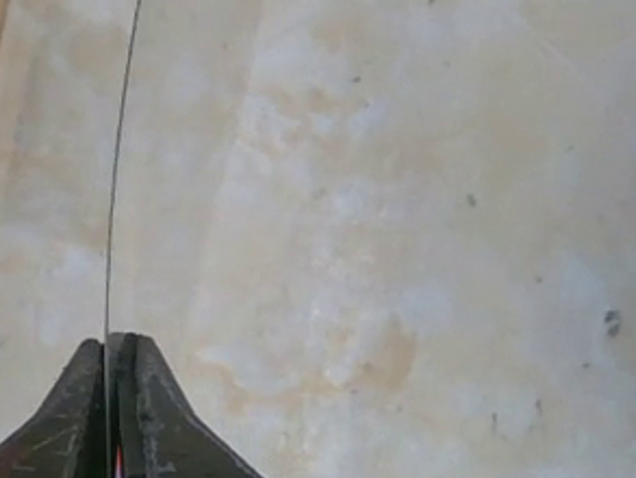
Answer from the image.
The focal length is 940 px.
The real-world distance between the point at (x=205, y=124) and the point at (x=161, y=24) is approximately 1.6 in.
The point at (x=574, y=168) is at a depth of 9.2 in.
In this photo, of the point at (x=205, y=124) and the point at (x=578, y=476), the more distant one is the point at (x=205, y=124).
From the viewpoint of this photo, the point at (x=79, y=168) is 12.9 in away.
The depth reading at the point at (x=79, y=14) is 13.1 in.
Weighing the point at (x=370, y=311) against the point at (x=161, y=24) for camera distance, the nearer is the point at (x=370, y=311).
